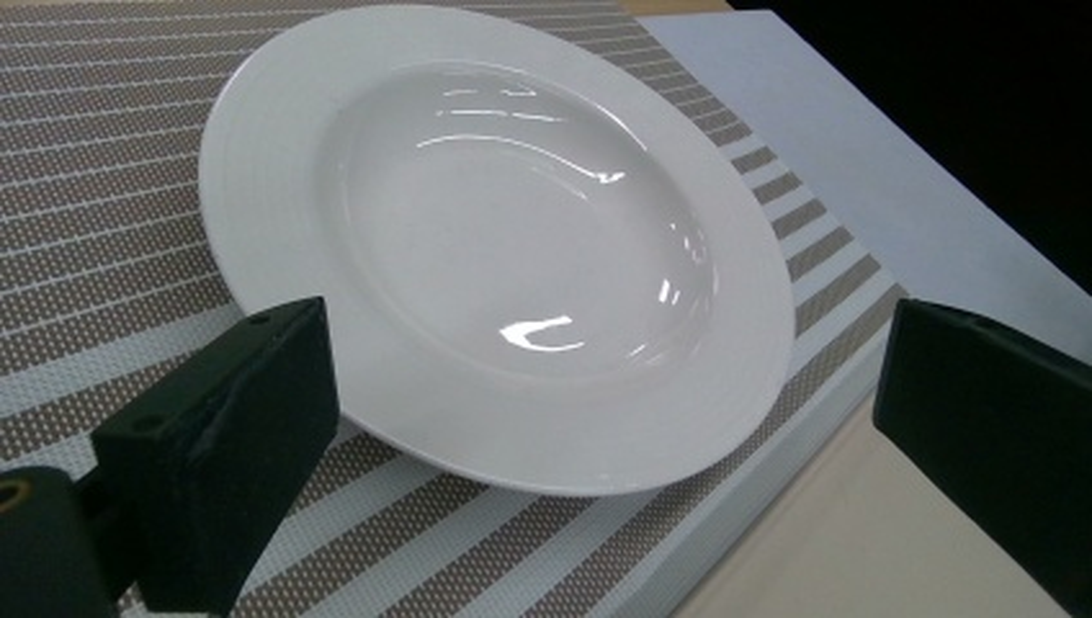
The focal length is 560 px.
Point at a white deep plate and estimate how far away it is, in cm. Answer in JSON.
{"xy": [459, 184], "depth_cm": 22.9}
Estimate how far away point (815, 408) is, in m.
0.244
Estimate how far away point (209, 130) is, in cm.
16.1
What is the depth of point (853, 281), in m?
0.312
